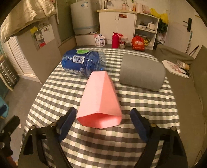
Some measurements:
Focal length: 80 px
What's the camera's distance to the grey cylinder located at (140, 72) (cm)? A rough figure will do. Answer in a sentence. From the viewpoint of this photo, the grey cylinder located at (140, 72) is 14 centimetres away.
Roughly how far is the blue plastic bottle located at (83, 63) from the red flask located at (115, 40) in the actual scene (cm)? A rough figure will do. Answer in a sentence. The direct distance between the blue plastic bottle located at (83, 63) and the red flask located at (115, 40) works out to 126 centimetres.
Which one is farther, camera-wise: the red flask located at (115, 40) or the checked tablecloth located at (54, 90)? Answer in a sentence. Of the red flask located at (115, 40) and the checked tablecloth located at (54, 90), the more remote from the camera is the red flask.
How far from the camera would you say the pink faceted cup located at (99, 98) is (cm)? A rough figure will do. Answer in a sentence. Relative to the camera, the pink faceted cup located at (99, 98) sits at a depth of 10 centimetres.
I need the actual distance from the pink faceted cup located at (99, 98) to the point at (121, 110), not the on-screen one. (Unit: cm) A rough figure will do. Answer in a sentence. As the crow flies, the pink faceted cup located at (99, 98) to the point at (121, 110) is 7 centimetres.
The checked tablecloth located at (54, 90) from the grey cylinder located at (140, 72), distance (cm)? A rough figure will do. Answer in a sentence. The distance of the checked tablecloth located at (54, 90) from the grey cylinder located at (140, 72) is about 22 centimetres.
Determine whether the point at (35, 93) is positioned at a distance of less than 52 centimetres from the camera. no
